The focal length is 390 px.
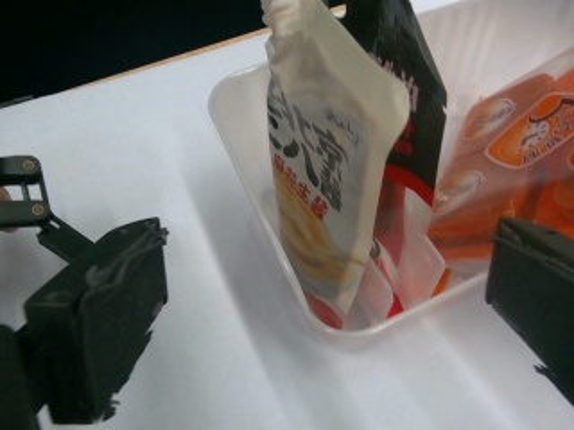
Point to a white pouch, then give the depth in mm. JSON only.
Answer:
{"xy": [321, 171], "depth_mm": 143}

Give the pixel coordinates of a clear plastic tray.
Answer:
[255, 171]

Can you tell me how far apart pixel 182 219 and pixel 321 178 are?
15.2 cm

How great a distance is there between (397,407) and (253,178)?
6.34 inches

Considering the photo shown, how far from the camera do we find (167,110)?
0.34 meters

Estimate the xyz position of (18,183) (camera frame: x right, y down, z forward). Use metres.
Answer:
(-0.129, -0.015, 0.189)

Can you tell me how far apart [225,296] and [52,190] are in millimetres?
164

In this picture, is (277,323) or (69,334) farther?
(277,323)

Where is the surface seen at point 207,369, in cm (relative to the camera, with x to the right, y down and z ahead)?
(-4.4, 8.5, 21.4)

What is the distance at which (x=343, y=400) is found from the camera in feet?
0.66

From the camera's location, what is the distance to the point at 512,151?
206mm

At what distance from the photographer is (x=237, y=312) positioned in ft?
0.76

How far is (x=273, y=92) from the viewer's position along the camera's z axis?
144 mm

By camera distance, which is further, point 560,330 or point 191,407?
point 191,407

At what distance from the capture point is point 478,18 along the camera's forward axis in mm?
251

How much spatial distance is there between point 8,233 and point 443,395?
29.6 cm

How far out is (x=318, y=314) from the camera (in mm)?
217

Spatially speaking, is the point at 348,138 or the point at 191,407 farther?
the point at 191,407

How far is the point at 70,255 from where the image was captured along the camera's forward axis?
0.614ft
